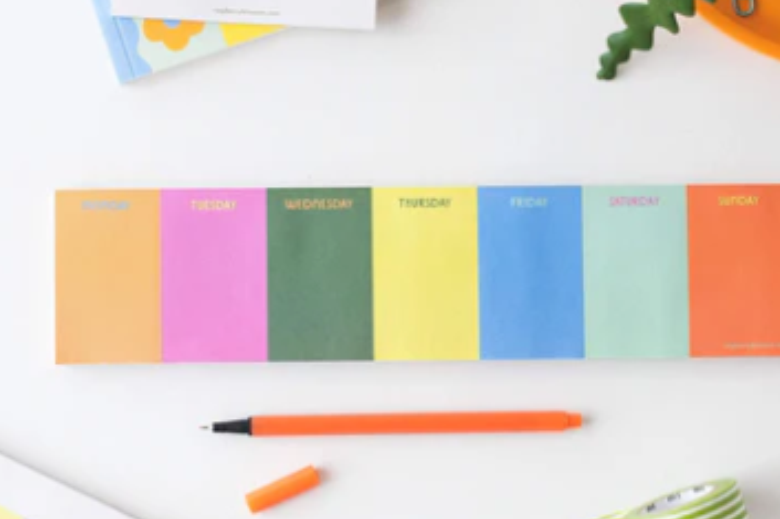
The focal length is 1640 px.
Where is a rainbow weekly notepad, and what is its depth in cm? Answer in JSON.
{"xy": [427, 272], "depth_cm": 71.6}
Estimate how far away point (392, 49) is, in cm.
71.6
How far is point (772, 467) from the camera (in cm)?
71.9
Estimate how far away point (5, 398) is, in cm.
71.6
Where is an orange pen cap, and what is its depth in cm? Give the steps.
Location: (283, 489)
Edges: (248, 504), (319, 473)
Span in pixels = √((319 − 248)² + (504 − 473)²) = 77 px
Physical span ≈ 3.3 cm
Depth = focal length × physical span ÷ span in pixels = 1640 × 3.3 ÷ 77 = 70.3 cm
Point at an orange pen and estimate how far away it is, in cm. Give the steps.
Location: (403, 425)
Edges: (208, 429), (580, 420)
Span in pixels = √((580 − 208)² + (429 − 420)²) = 372 px
Physical span ≈ 16.1 cm
Depth = focal length × physical span ÷ span in pixels = 1640 × 16.1 ÷ 372 = 71.0 cm
